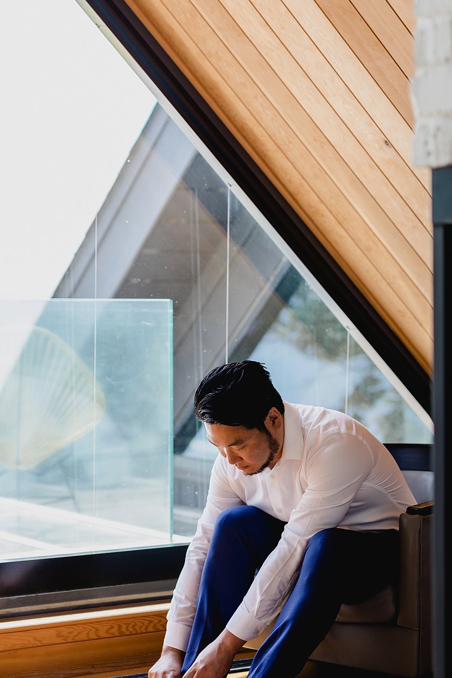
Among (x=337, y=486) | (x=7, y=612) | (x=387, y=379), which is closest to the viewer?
(x=337, y=486)

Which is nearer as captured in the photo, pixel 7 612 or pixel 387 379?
pixel 7 612

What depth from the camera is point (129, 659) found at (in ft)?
10.8

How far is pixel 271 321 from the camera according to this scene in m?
3.83

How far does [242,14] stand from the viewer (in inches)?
120

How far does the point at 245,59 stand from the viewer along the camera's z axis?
3.22 meters

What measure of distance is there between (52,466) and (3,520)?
0.71 feet

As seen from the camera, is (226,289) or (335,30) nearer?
(335,30)

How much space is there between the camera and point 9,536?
3.39 metres

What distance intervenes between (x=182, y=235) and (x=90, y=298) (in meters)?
0.40

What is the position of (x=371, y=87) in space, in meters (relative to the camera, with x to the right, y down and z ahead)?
(0.38, -0.67, 2.86)

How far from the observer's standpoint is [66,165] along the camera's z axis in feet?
11.4

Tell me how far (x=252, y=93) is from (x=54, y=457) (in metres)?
1.29

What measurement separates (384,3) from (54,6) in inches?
49.8

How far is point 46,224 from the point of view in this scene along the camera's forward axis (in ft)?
11.3

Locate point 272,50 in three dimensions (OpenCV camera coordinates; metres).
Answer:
(0.13, -0.82, 3.07)

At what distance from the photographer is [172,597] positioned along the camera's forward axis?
3.46m

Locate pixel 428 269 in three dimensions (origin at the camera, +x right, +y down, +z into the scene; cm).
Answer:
(62, -22, 334)

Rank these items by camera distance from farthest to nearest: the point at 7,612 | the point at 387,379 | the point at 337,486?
the point at 387,379 → the point at 7,612 → the point at 337,486

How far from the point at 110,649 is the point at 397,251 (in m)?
1.48

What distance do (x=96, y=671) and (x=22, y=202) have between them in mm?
1420

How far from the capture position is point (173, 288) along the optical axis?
12.1ft

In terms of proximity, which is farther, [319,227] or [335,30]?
[319,227]
